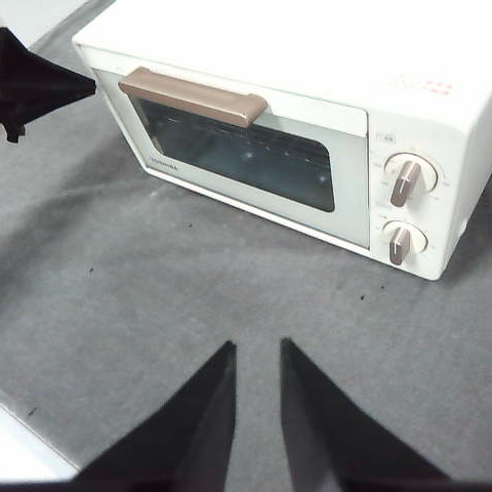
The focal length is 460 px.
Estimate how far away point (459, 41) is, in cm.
31.1
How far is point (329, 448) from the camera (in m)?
0.073
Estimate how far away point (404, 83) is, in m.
0.299
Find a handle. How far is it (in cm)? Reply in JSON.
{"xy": [233, 108], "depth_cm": 34.2}
